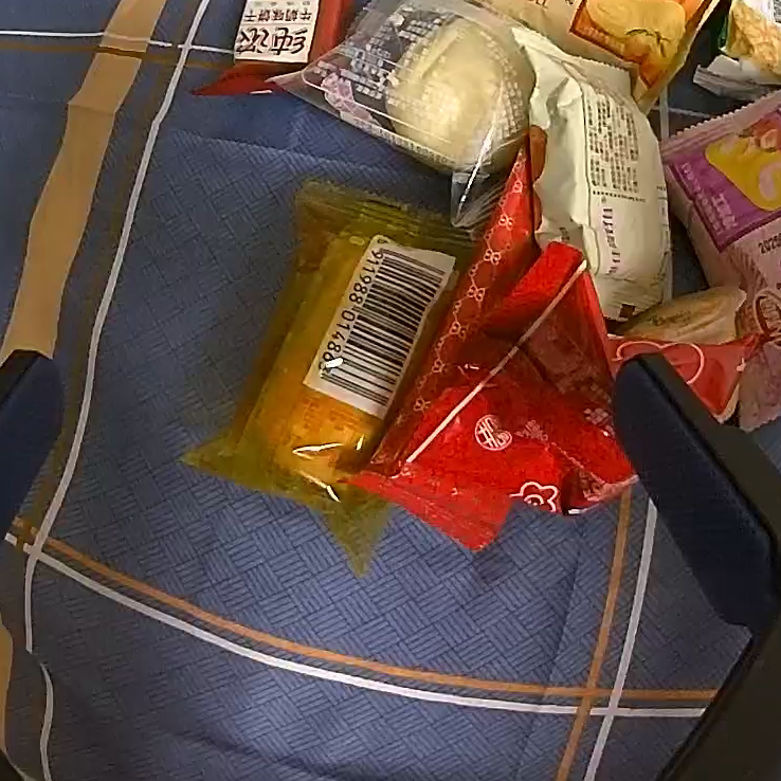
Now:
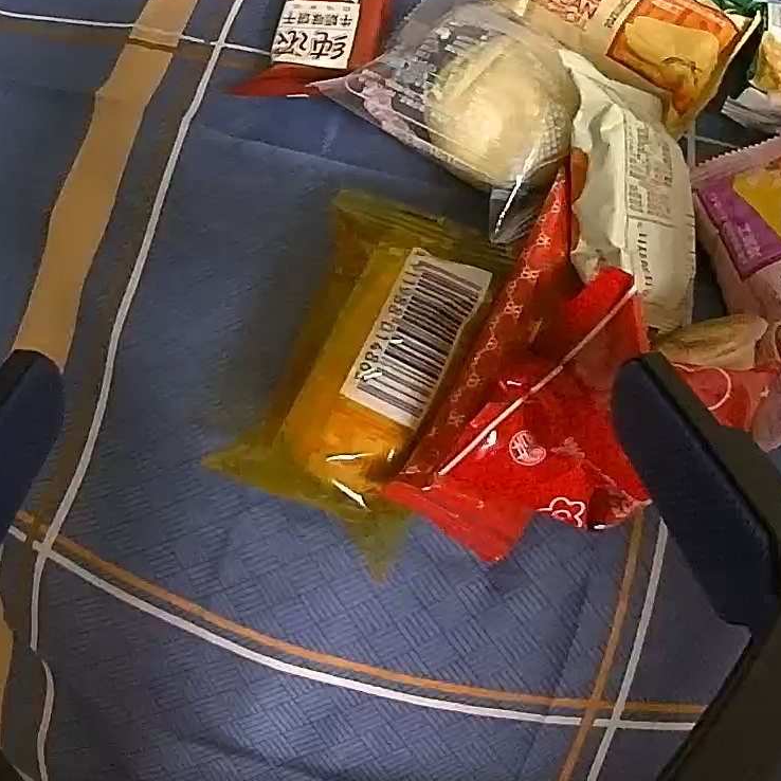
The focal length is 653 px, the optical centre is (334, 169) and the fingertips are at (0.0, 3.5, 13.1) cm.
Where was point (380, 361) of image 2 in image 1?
[343, 350]
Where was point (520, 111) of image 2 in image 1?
[476, 92]
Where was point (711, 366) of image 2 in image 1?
[685, 341]
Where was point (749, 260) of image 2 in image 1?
[726, 231]
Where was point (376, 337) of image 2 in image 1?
[337, 326]
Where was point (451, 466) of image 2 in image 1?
[417, 453]
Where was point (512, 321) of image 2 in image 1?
[476, 304]
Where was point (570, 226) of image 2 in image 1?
[533, 206]
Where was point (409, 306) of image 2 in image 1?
[369, 294]
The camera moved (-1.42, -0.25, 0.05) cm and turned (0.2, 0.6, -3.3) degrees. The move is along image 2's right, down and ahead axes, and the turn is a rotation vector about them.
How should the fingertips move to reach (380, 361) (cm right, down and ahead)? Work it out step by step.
Same point in image 1: (343, 350)
Lens distortion: small
Corrected for the turn = (343, 350) rotated by (-0.2, -0.6, 3.3) degrees = (326, 352)
Disparity in x = 326 - 380 = -54 px
Pixels from centre = 326 - 334 = -8 px
Depth = (focal length * move right - pixels from centre * move ahead) / disparity = (653 * (-1.42) - (-8) * 0.05) / (-54) = (-927.26 - (-0.4)) / (-54) = -926.86 / (-54) = 17.2 cm
Right of the camera ≈ 1.3 cm
Down from the camera ≈ 5.2 cm
From the fingertips = (right, down, depth) - fingertips = (1.3, 5.2, 17.2) - (0.0, 3.5, 13.1) = (1.3, 1.7, 4.1) cm
Between the fingers? no
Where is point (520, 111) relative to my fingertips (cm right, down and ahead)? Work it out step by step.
Same point in image 1: (476, 92)
Lens distortion: small
Corrected for the turn = (476, 92) rotated by (-0.2, -0.6, 3.3) degrees = (473, 103)
Disparity in x = 473 - 520 = -47 px
Pixels from centre = 473 - 334 = 139 px
Depth = (focal length * move right - pixels from centre * move ahead) / disparity = (653 * (-1.42) - 139 * 0.05) / (-47) = (-927.26 - 6.95) / (-47) = -934.21 / (-47) = 19.9 cm
Right of the camera ≈ 5.9 cm
Down from the camera ≈ -1.8 cm
From the fingertips = (right, down, depth) - fingertips = (5.9, -1.8, 19.9) - (0.0, 3.5, 13.1) = (5.9, -5.3, 6.8) cm
Between the fingers? no
